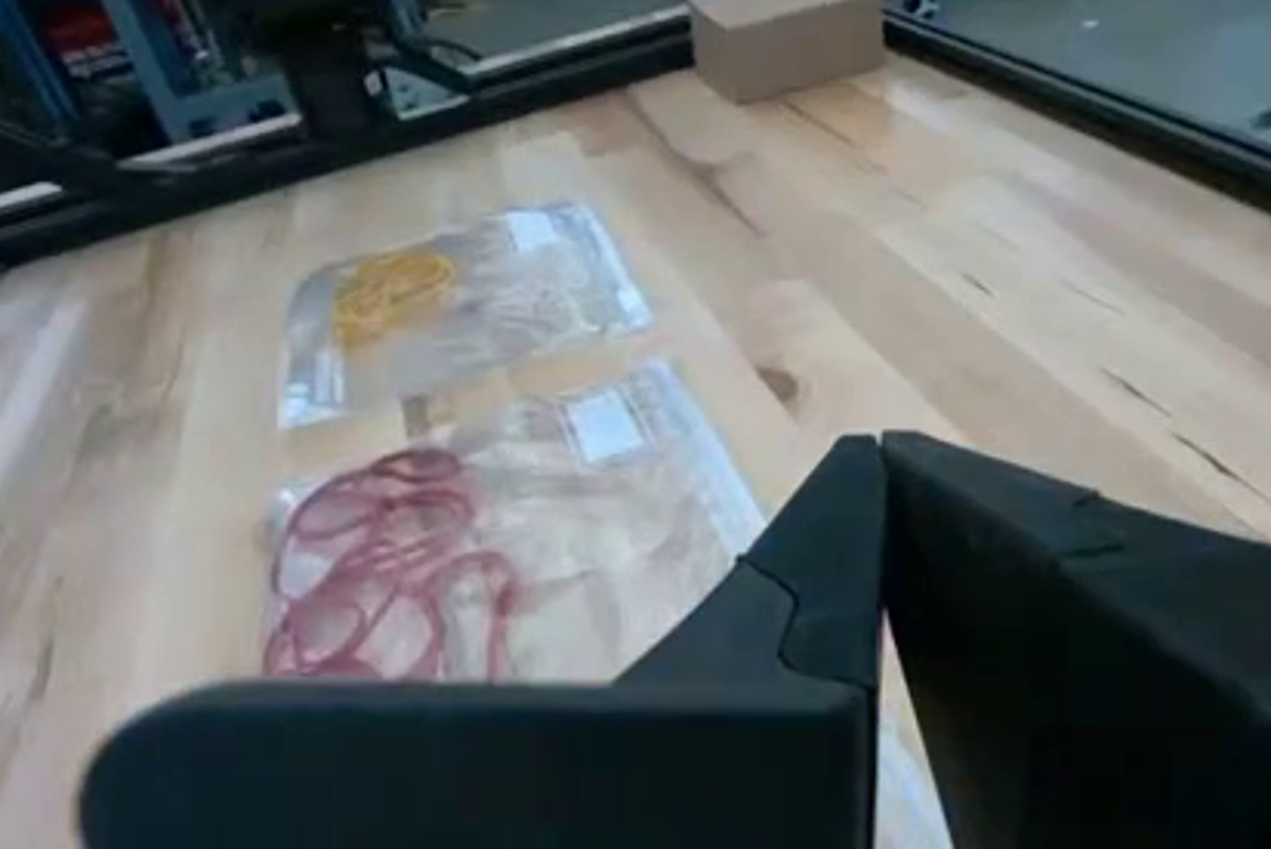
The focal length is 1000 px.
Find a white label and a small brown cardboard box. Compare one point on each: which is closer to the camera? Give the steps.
White label: at (609, 436), depth: about 36.0 cm
Small brown cardboard box: at (788, 29), depth: about 63.7 cm
Comparison: 36.0 < 63.7
Answer: white label
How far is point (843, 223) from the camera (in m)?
0.47
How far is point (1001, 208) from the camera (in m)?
0.46
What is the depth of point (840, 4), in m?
0.64
